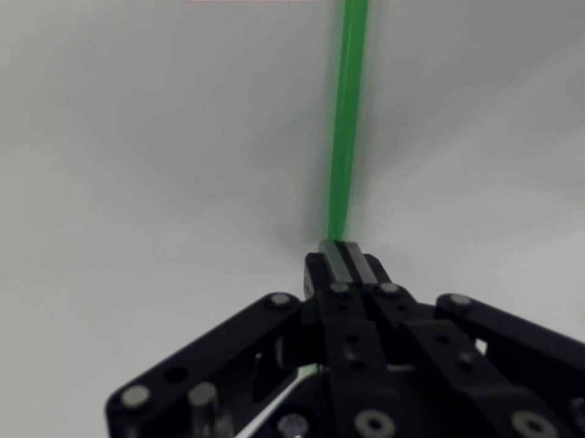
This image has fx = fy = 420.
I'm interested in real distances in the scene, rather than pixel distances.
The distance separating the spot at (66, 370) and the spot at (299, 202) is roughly 14 centimetres.
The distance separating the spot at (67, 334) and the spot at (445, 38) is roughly 20 centimetres.
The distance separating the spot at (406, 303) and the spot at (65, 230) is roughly 14 centimetres.
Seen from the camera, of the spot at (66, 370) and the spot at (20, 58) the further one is the spot at (66, 370).
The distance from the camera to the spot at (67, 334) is 18 centimetres.
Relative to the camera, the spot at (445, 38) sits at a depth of 15 centimetres.
